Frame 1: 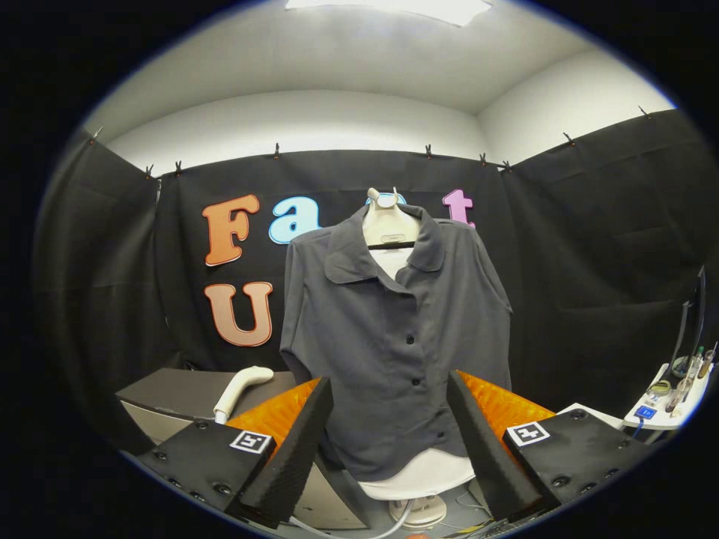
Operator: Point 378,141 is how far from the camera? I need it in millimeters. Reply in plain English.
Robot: As far as I can tell, point 378,141 is 1322 millimeters from the camera.
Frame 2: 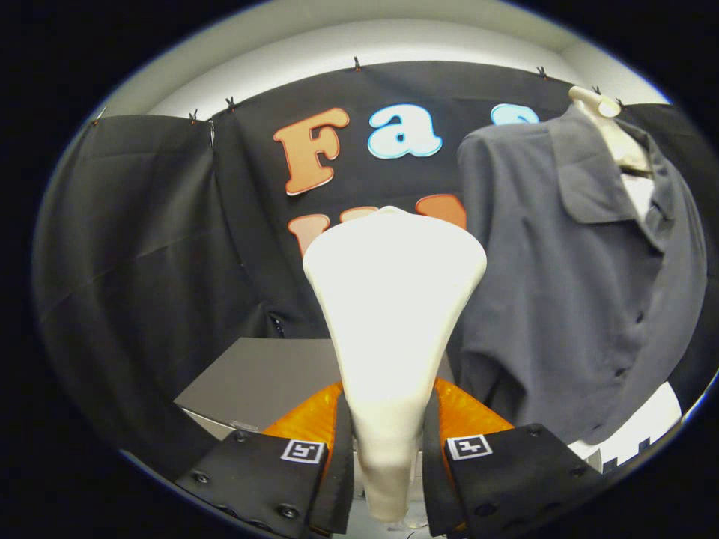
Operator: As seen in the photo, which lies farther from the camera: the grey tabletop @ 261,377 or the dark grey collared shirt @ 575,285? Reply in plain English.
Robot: Of the grey tabletop @ 261,377 and the dark grey collared shirt @ 575,285, the one sitting further away is the grey tabletop.
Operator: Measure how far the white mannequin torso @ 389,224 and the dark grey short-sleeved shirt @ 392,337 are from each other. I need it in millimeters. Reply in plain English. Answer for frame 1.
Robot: The straight-line distance between the white mannequin torso @ 389,224 and the dark grey short-sleeved shirt @ 392,337 is 265 millimeters.
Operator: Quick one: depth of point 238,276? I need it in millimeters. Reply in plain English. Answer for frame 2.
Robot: Point 238,276 is at a depth of 918 millimeters.
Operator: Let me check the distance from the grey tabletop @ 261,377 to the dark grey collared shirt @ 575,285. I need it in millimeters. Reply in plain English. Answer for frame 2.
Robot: Straight-line distance, the grey tabletop @ 261,377 to the dark grey collared shirt @ 575,285: 569 millimeters.
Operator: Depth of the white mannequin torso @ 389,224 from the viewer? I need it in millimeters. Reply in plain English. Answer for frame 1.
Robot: The depth of the white mannequin torso @ 389,224 is 506 millimeters.
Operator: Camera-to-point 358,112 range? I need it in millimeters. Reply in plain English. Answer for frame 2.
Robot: In camera coordinates, point 358,112 has a depth of 689 millimeters.
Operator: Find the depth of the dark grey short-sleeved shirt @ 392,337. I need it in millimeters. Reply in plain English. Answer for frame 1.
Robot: As far as I can tell, the dark grey short-sleeved shirt @ 392,337 is 427 millimeters from the camera.
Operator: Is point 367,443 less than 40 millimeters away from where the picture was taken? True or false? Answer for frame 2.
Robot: False
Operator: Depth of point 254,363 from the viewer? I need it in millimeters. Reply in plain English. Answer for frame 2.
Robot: Looking through the camera, point 254,363 is about 503 millimeters away.
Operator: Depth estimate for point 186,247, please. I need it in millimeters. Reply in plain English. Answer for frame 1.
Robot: Relative to the camera, point 186,247 sits at a depth of 960 millimeters.
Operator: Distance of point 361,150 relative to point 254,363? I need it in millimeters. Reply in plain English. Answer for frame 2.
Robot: Between point 254,363 and point 361,150, the distance is 814 millimeters.
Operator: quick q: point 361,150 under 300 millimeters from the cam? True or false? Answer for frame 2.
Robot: False
